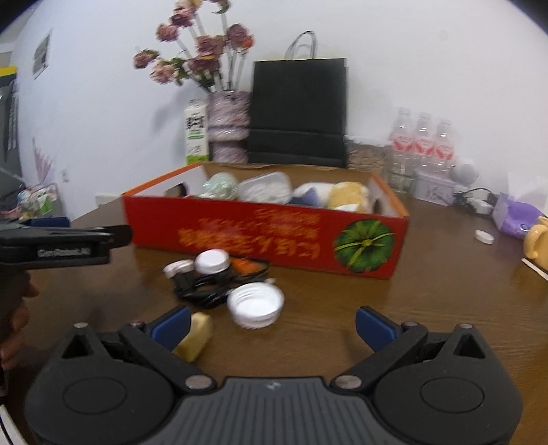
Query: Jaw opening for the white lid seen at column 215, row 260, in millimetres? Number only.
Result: 36
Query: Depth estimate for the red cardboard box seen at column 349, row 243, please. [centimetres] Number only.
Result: 24.2
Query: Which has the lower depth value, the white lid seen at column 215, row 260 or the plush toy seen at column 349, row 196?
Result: white lid
